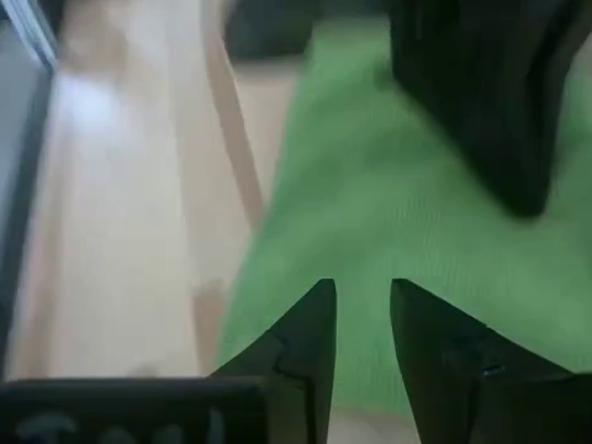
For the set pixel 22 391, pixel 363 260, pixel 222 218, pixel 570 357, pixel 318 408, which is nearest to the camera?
pixel 22 391

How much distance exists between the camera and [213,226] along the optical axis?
0.21m

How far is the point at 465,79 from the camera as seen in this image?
141 millimetres

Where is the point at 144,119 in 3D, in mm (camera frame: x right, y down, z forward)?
(-102, -70, 279)

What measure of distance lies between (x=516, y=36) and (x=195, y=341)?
0.17 m

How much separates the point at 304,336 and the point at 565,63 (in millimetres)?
129

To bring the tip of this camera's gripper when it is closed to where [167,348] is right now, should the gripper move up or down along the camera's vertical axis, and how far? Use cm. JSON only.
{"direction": "down", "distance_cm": 3.7}

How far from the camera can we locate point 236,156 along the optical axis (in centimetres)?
23.2

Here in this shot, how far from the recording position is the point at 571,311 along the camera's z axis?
0.13 m

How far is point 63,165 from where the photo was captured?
27.9 centimetres

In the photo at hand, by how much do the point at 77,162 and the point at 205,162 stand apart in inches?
3.96

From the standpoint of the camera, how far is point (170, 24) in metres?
0.34

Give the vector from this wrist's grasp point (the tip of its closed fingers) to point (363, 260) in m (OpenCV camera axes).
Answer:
(0.010, -0.003, 0.060)

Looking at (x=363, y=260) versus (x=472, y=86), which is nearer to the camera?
(x=472, y=86)

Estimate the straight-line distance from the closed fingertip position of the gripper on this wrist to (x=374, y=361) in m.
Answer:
0.05

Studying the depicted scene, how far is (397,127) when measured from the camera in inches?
7.74

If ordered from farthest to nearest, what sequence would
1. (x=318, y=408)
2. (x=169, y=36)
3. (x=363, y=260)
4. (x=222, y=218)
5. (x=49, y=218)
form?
(x=169, y=36), (x=49, y=218), (x=222, y=218), (x=363, y=260), (x=318, y=408)

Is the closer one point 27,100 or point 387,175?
point 387,175

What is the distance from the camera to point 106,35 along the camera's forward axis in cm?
36.4

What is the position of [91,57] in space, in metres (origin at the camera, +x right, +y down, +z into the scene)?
(-0.172, -0.140, 0.350)

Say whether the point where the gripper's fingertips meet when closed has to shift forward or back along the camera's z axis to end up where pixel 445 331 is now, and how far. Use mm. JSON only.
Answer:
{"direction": "back", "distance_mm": 37}

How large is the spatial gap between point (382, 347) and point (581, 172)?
0.367ft

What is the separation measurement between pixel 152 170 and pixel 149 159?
0.035 ft

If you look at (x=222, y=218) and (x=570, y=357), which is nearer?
(x=570, y=357)

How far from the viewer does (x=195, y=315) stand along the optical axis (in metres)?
0.19

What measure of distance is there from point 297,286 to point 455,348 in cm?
11.0

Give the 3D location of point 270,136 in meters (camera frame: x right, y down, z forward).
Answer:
(-0.014, -0.049, 0.232)
